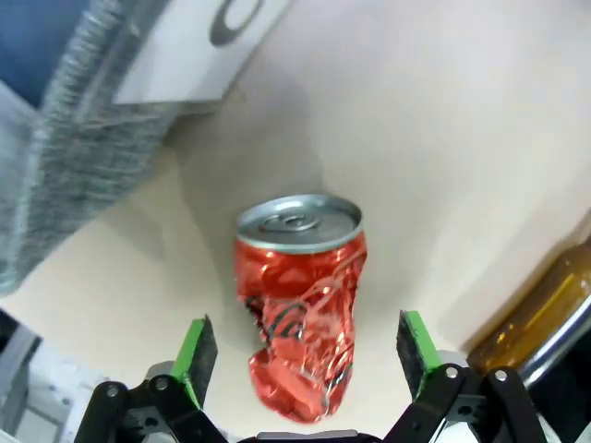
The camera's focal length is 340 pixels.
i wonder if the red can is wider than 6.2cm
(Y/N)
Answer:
N.
